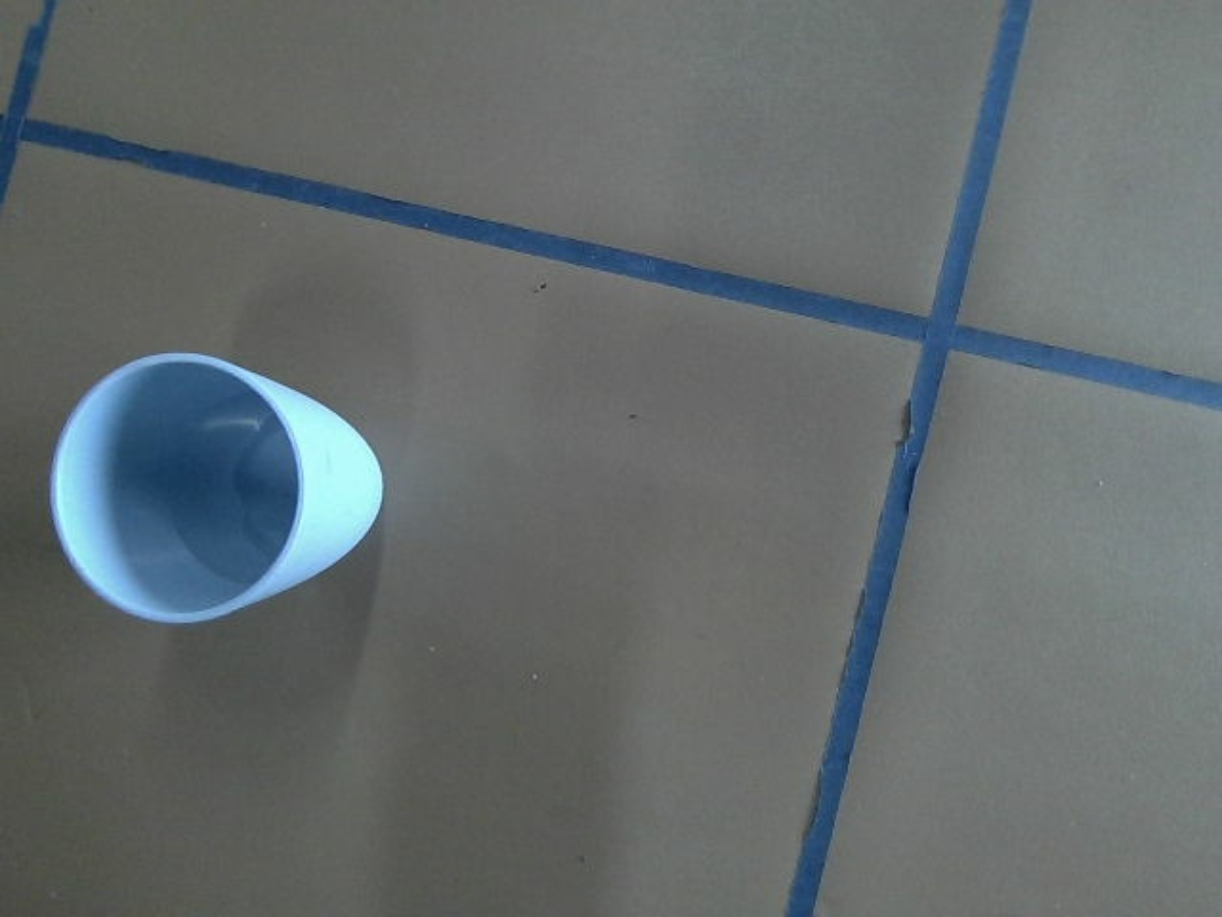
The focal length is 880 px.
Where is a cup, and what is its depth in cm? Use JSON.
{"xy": [212, 488], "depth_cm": 33.8}
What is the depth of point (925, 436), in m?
0.347
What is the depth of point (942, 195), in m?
0.350
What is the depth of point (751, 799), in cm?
34.6
